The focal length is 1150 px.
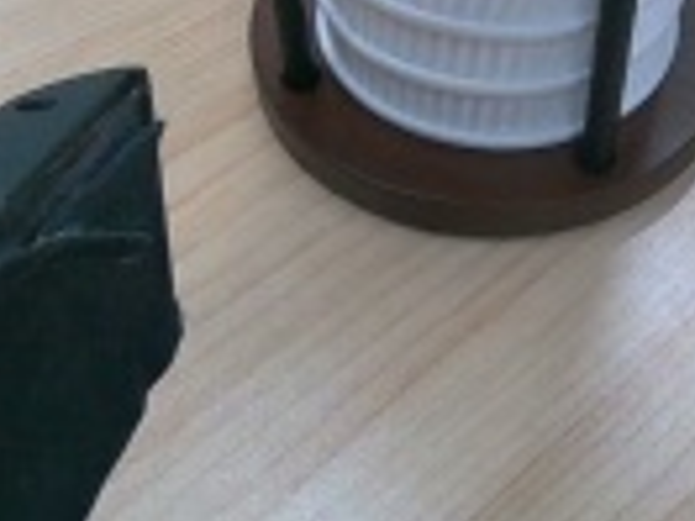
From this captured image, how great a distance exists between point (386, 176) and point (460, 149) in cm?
1.6

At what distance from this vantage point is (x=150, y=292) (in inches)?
4.16

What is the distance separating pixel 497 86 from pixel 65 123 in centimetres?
13.0

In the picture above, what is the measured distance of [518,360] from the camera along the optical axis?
0.694ft

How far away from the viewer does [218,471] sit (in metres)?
0.20

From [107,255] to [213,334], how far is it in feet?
0.41

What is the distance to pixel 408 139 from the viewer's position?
23.0 cm

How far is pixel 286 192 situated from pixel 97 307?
0.15 meters

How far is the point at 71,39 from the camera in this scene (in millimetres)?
270

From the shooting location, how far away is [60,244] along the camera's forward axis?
0.09m

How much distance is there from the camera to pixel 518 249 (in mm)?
226

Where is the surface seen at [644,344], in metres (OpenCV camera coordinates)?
(0.056, 0.016, 0.211)

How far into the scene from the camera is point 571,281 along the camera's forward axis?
8.70 inches

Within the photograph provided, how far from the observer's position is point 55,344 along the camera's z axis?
8.9cm

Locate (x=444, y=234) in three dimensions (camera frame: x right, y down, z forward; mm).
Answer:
(20, -5, 229)

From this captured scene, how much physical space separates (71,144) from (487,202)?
0.14m

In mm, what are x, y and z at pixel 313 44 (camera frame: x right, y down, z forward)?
(-7, -46, 245)
